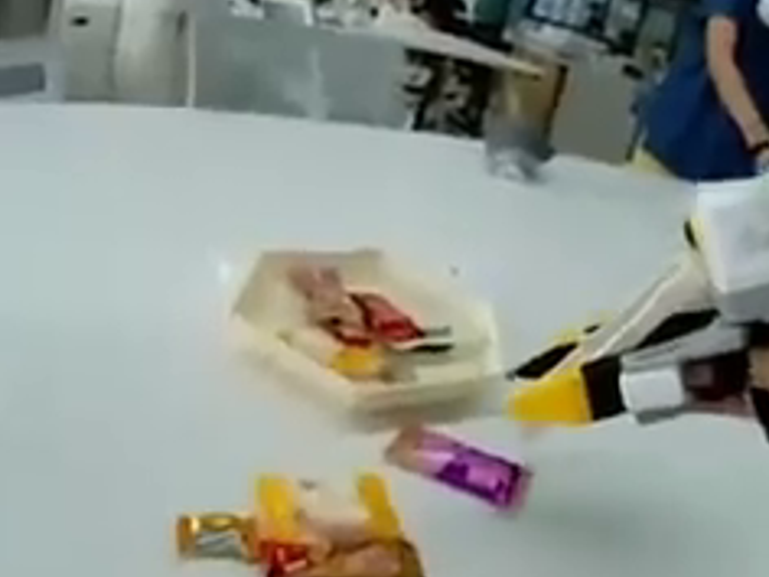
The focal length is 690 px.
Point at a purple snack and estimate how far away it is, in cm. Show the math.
Pixel: (483, 477)
Opposite edges: (394, 439), (524, 492)
Apparent span = sqrt((524 - 394)^2 + (492 - 439)^2) = 140 px
Actual span: about 8.7 cm
Distance = focal length * actual span / apparent span = 690 * 8.7 / 140 = 42.9 cm
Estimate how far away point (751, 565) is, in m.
0.401
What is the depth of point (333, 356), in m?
0.472
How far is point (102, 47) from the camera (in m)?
2.207
